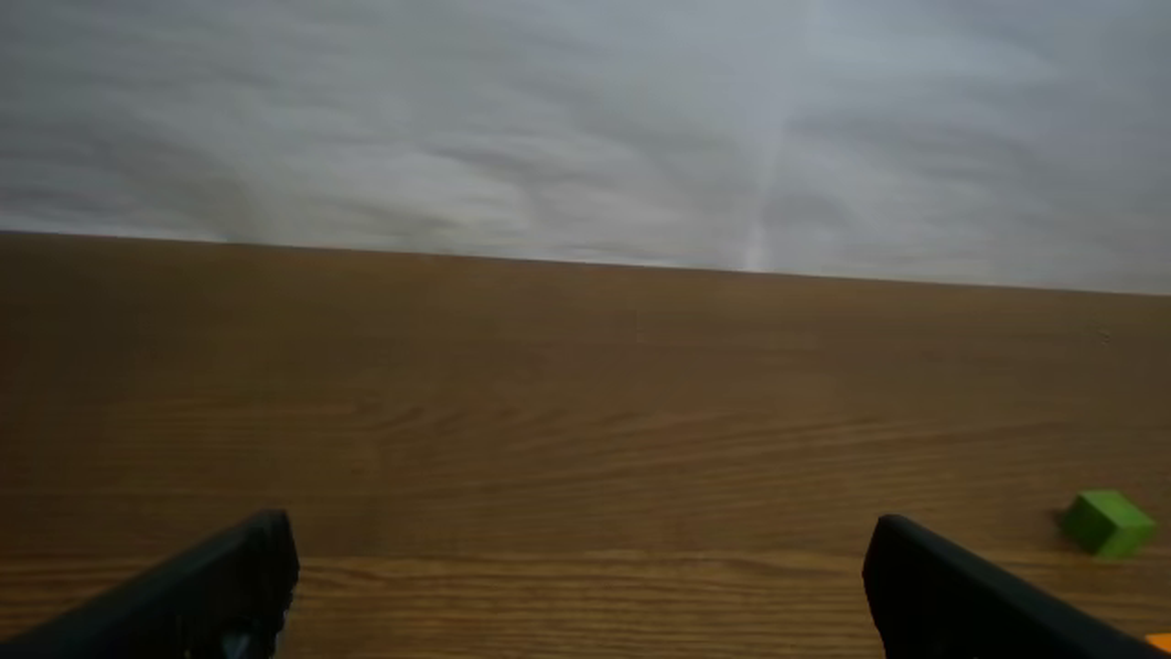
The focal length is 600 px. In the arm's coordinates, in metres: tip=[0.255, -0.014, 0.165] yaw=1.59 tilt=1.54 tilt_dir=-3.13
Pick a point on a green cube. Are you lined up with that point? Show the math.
Green cube: pixel (1107, 524)
Where the gripper would land, going straight down: below the image
Gap right in the image ≈ 0.312 m
Gap up in the image ≈ 0.196 m
Image right, in the arm's axes = (cos(yaw), sin(yaw)) = (cos(1.59), sin(1.59)) = (-0.019, 1.000)
Image up, in the arm's axes = (-sin(yaw), cos(yaw)) = (-1.000, -0.019)
Move = gap right × image right + gap up × image up = 0.312 × (-0.019, 1.000) + 0.196 × (-1.000, -0.019) = (-0.202, 0.308) m
Goal = tip + move = (0.255, -0.014) + (-0.202, 0.308) = (0.053, 0.294) m
Length of the move = √((-0.202)² + 0.308²) = 0.368 m
Lined up (within 0.02 m)? 0.368 ≥ 0.02, so no
